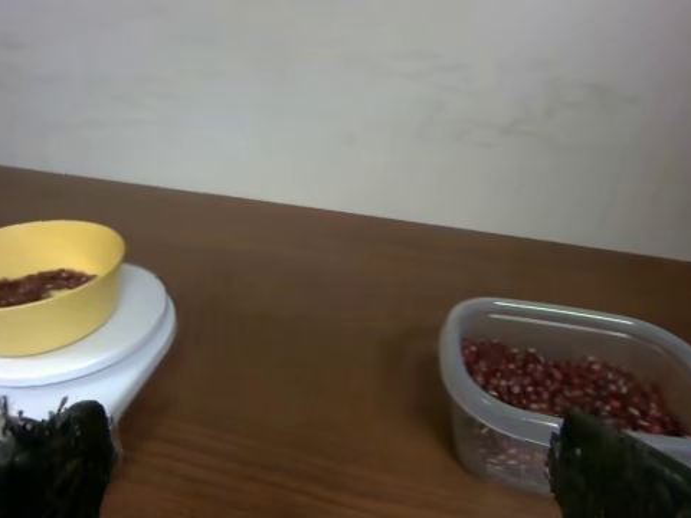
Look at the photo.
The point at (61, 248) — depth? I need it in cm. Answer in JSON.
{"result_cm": 35.7}
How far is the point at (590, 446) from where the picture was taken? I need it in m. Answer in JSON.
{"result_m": 0.084}
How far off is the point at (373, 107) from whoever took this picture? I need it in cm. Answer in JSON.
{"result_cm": 56.7}
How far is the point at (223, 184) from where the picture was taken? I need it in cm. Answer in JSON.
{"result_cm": 64.5}
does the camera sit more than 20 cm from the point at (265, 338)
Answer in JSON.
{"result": true}
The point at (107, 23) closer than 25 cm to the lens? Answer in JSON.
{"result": false}
